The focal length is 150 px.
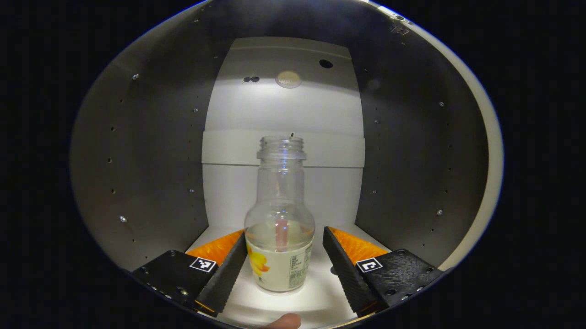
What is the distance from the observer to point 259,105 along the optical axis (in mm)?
264

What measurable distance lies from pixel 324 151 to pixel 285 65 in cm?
24.3

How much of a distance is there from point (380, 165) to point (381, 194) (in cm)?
6.1

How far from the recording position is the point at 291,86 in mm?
267

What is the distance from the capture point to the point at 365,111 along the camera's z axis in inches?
10.76

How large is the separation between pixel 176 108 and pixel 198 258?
0.215m

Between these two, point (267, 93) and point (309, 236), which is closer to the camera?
point (309, 236)

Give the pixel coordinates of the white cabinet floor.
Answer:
(320, 297)

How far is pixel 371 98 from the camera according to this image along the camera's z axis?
243 millimetres

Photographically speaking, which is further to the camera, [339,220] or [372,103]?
[339,220]

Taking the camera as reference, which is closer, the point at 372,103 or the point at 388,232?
the point at 388,232

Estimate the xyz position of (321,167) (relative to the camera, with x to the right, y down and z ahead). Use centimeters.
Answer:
(5.7, 0.3, 27.6)

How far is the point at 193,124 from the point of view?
20.9 cm

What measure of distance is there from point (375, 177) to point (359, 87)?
244 mm

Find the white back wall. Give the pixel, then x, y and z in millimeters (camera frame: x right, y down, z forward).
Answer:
(284,114), at (-15, -114, 270)

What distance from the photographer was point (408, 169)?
0.165 metres

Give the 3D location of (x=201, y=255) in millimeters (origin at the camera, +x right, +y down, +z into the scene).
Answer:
(-69, 78, 75)

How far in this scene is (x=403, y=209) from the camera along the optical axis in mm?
167

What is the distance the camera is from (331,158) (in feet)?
0.905
